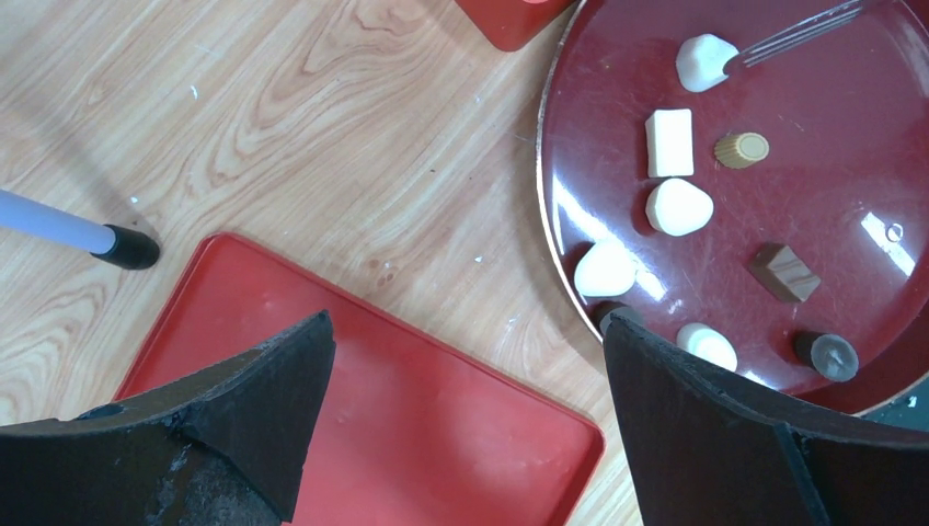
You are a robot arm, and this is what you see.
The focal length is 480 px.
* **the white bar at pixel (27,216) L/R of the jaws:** Left.
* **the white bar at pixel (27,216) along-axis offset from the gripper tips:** 4.7 centimetres.
